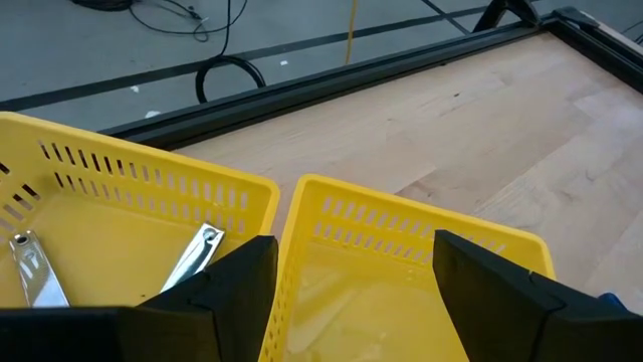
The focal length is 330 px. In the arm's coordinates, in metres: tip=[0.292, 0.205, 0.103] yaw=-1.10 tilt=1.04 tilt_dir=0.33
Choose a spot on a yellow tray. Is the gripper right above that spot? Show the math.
Yellow tray: pixel (115, 199)
Where the gripper would land: (299, 326)
Offset right in the image ≈ -0.120 m
Offset up in the image ≈ 0.063 m
Image right, in the arm's axes = (cos(yaw), sin(yaw)) = (cos(-1.10), sin(-1.10)) = (0.454, -0.891)
Image up, in the arm's axes = (-sin(yaw), cos(yaw)) = (0.891, 0.454)
Move = offset right × image right + offset up × image up = -0.120 × (0.454, -0.891) + 0.063 × (0.891, 0.454) = (0.002, 0.136) m
Target = tip + move = (0.292, 0.205) + (0.002, 0.136) = (0.294, 0.341) m
Distance to move = √(0.002² + 0.136²) = 0.136 m
Lined up (within 0.02 m)? 0.136 ≥ 0.02, so no
